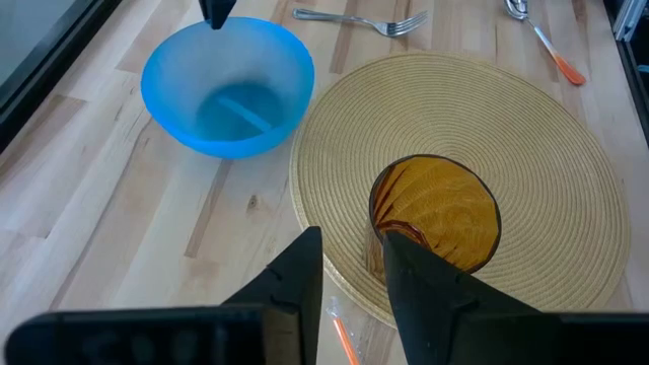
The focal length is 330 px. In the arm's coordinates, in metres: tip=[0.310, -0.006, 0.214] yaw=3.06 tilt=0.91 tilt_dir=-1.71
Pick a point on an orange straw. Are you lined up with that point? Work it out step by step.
Orange straw: at (339, 324)
Where the gripper would land if it went straight down: (319, 337)
Gap right in the picture ≈ 0.019 m
Gap up in the picture ≈ 0.013 m
Picture right, in the arm's axes = (cos(yaw), sin(yaw)) = (cos(3.06), sin(3.06)) = (-0.997, 0.082)
Picture up, in the arm's axes = (-sin(yaw), cos(yaw)) = (-0.082, -0.997)
Move = gap right * picture right + gap up * picture up = 0.019 * (-0.997, 0.082) + 0.013 * (-0.082, -0.997) = (-0.020, -0.011) m
New position = tip + move = (0.310, -0.006) + (-0.020, -0.011) = (0.290, -0.017) m
Distance to move = sqrt((-0.020)^2 + (-0.011)^2) = 0.023 m
Lined up (within 0.02 m)? 0.023 >= 0.02, so no
